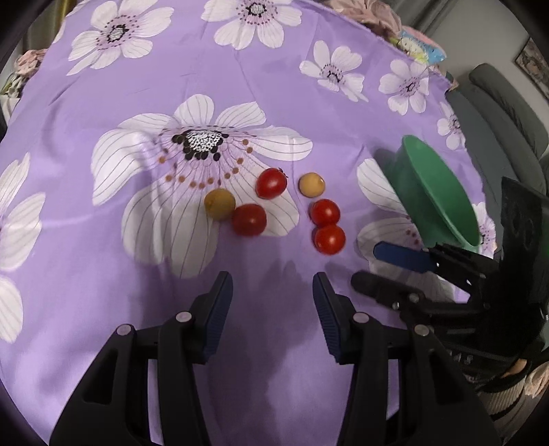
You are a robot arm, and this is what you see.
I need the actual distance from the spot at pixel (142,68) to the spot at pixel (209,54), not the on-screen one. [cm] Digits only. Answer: 14.8
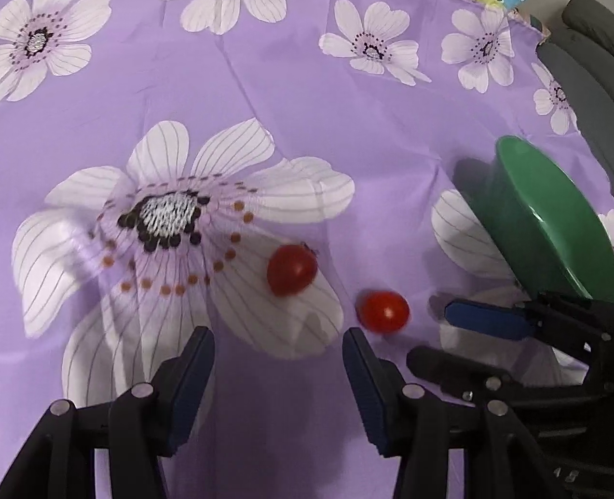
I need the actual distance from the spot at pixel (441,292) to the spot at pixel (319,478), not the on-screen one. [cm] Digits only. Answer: 14.5
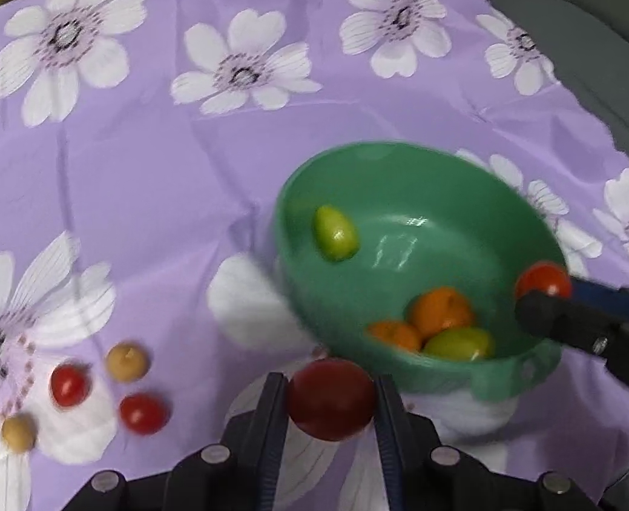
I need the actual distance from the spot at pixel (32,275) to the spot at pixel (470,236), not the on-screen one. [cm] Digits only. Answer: 39.0
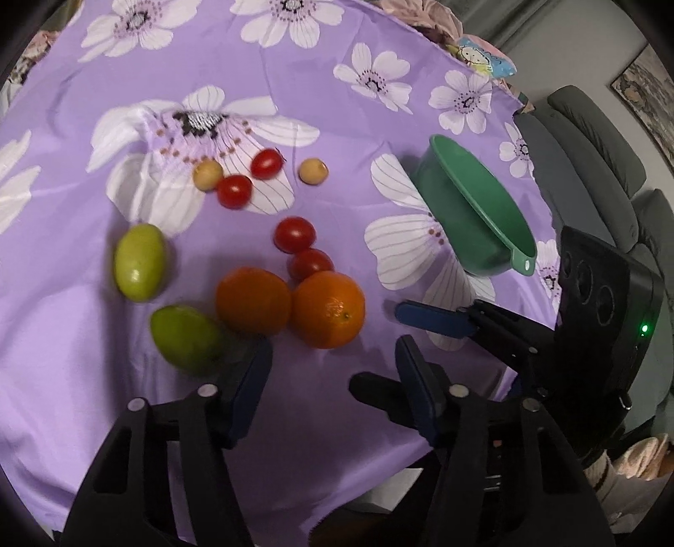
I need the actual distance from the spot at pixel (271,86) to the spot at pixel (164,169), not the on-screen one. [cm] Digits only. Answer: 24.8
